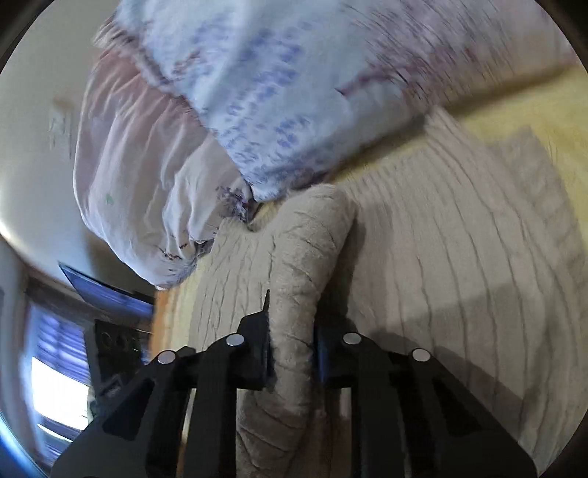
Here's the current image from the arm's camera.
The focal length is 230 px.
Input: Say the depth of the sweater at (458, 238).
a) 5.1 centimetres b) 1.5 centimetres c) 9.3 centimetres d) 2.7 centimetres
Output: c)
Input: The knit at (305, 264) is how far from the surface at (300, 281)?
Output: 0.8 centimetres.
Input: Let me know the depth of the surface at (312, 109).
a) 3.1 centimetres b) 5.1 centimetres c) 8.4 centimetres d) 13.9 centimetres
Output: d)
